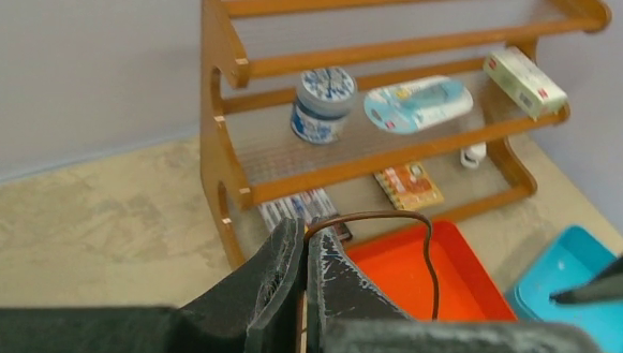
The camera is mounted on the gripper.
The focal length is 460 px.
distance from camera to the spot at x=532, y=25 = 0.520 metres
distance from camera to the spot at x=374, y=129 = 0.565 metres
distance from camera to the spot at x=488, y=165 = 0.776 metres
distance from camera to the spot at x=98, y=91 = 0.573 metres
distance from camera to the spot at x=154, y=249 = 0.591 metres
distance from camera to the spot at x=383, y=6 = 0.494 metres
